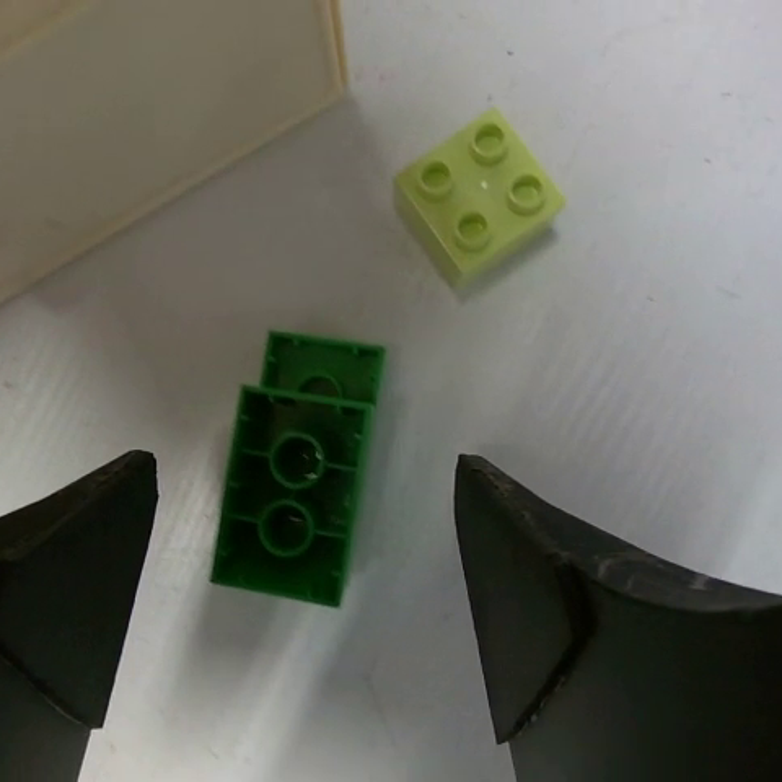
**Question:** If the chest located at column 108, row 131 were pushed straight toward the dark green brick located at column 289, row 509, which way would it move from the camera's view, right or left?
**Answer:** Right

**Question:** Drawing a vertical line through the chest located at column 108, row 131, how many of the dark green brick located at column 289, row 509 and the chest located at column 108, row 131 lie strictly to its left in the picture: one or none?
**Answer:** None

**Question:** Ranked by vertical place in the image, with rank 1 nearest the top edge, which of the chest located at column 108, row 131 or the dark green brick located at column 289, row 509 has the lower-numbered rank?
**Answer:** The chest

